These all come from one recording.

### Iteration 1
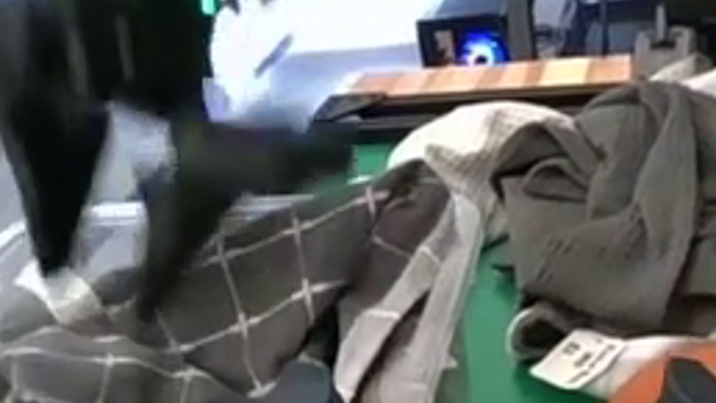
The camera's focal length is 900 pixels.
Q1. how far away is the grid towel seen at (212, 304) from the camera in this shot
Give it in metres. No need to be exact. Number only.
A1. 0.39

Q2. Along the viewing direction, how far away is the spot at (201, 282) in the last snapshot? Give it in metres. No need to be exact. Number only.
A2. 0.40

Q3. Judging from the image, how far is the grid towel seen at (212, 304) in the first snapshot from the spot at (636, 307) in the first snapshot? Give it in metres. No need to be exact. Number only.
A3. 0.25


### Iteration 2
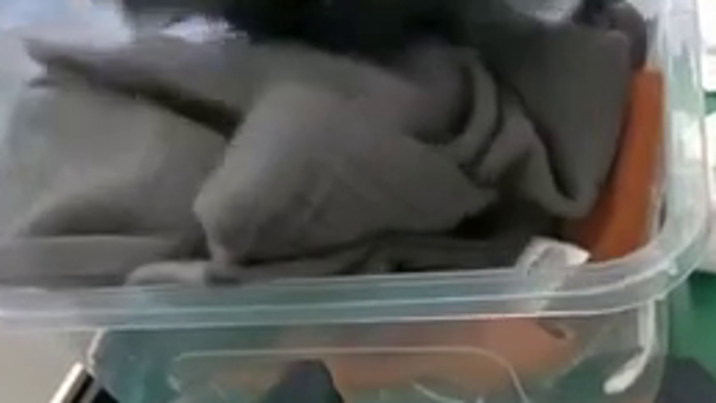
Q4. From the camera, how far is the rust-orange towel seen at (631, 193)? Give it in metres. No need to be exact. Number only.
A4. 0.29

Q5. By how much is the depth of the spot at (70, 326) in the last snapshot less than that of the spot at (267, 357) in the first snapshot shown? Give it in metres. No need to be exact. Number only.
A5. 0.06

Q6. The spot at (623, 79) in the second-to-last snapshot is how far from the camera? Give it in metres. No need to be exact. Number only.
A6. 0.86

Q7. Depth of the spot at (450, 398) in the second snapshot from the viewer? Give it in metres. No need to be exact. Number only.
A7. 0.31

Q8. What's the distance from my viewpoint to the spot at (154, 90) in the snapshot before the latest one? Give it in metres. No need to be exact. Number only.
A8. 0.33

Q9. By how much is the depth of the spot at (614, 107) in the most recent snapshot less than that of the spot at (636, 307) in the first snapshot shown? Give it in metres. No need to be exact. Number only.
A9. 0.19

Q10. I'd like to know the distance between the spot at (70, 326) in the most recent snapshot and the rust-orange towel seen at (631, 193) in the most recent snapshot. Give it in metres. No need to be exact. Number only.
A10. 0.20

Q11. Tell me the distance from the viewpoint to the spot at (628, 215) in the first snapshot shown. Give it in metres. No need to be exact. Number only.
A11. 0.53

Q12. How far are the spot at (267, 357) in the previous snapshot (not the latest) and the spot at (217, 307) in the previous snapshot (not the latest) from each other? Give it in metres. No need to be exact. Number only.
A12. 0.03

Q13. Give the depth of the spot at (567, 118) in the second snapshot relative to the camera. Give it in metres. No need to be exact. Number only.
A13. 0.30

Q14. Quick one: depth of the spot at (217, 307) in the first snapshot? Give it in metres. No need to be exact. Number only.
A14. 0.39

